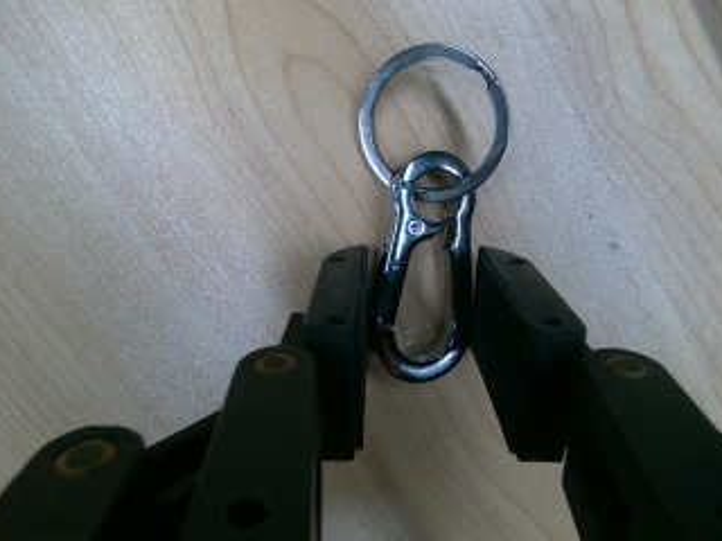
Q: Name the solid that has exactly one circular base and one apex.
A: A cone
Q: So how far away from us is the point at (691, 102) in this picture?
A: 103 millimeters
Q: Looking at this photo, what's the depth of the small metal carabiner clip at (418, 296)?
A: 99 millimeters
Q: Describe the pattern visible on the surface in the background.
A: The pale surface has a curving wood-grain pattern.
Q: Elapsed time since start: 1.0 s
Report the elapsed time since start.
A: The elapsed time since start is 1.0 s.
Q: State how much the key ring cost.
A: Can't tell from the photo
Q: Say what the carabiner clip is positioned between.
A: The two black gripper fingers
